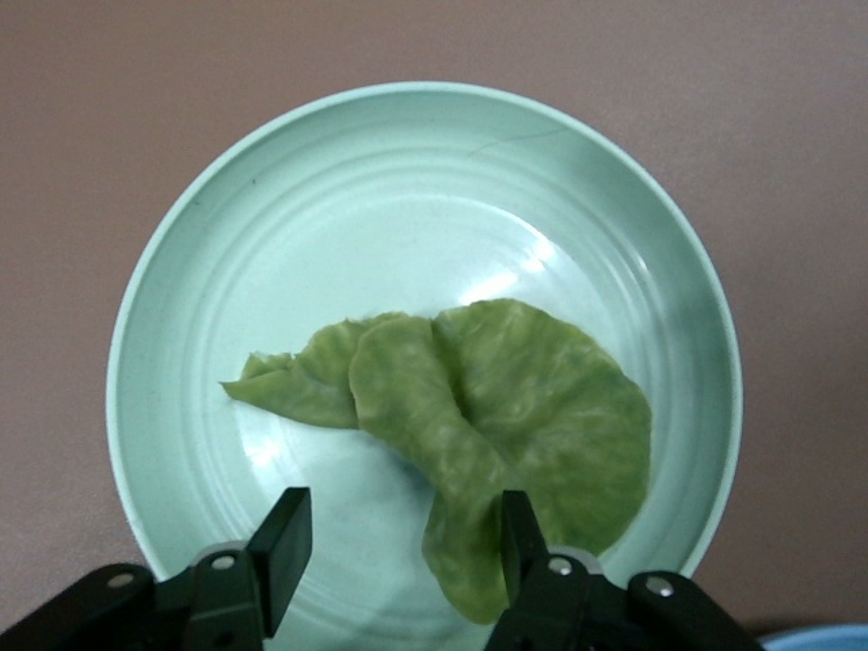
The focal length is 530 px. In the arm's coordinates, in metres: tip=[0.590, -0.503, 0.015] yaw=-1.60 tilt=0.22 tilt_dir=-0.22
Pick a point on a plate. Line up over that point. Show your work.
Plate: at (421, 197)
Spot straight below the gripper: (406, 521)
Error right in the image: about 0.007 m
Error up in the image: about 0.112 m
Image right, in the arm's axes = (cos(yaw), sin(yaw)) = (cos(-1.60), sin(-1.60)) = (-0.029, -1.000)
Image up, in the arm's axes = (-sin(yaw), cos(yaw)) = (1.000, -0.029)
Move = error right * image right + error up * image up = 0.007 * (-0.029, -1.000) + 0.112 * (1.000, -0.029) = (0.112, -0.010) m
Goal = tip + move = (0.590, -0.503) + (0.112, -0.010) = (0.702, -0.513) m
Distance to move = sqrt(0.112^2 + (-0.010)^2) = 0.112 m
Already lined up (within 0.02 m)? 0.112 >= 0.02, so no
